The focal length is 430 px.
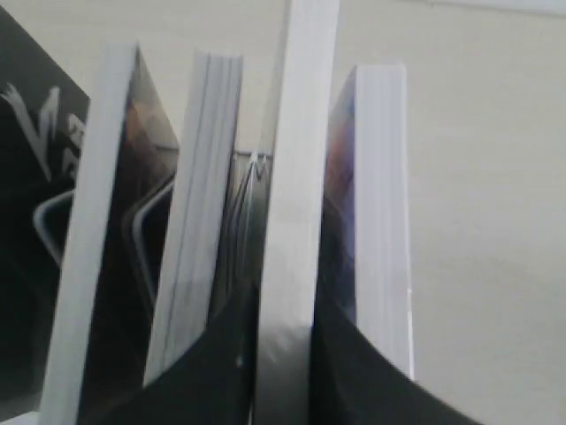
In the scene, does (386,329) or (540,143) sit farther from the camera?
(540,143)

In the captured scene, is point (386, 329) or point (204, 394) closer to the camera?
point (204, 394)

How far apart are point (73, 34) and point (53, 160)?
0.241 metres

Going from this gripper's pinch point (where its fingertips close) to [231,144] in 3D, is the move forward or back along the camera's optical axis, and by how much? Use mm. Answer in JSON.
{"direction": "forward", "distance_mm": 26}

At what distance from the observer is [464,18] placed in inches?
15.75

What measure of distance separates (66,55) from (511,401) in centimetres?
45.2

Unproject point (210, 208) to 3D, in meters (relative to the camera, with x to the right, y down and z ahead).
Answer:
(-0.023, 0.005, 0.141)

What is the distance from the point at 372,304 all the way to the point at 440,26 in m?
0.345

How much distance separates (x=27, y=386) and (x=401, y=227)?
16.9cm

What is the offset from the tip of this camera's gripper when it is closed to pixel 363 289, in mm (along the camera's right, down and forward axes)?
(25, -3, 10)

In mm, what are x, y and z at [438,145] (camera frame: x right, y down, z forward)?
(133, -41, 372)

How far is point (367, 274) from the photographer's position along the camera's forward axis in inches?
5.17

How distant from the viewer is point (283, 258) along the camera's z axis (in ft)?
0.309

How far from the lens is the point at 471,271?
0.350 m

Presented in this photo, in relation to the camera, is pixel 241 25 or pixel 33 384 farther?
pixel 241 25

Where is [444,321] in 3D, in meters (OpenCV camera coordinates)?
(0.126, 0.099, 0.341)

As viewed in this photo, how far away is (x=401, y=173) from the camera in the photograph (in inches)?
5.48

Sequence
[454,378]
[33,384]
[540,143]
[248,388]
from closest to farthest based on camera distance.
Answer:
[248,388], [33,384], [454,378], [540,143]

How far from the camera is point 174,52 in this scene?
1.252ft

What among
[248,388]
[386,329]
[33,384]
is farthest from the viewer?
[33,384]

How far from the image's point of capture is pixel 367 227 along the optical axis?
0.135 metres

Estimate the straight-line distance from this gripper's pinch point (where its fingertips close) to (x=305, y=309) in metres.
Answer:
0.027

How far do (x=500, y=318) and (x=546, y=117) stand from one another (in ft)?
0.583

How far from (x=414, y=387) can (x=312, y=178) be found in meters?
0.046

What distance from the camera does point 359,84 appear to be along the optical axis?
14.7 cm

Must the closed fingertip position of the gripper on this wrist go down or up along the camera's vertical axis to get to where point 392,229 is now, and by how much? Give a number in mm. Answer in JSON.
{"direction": "up", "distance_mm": 21}

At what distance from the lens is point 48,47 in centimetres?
37.8
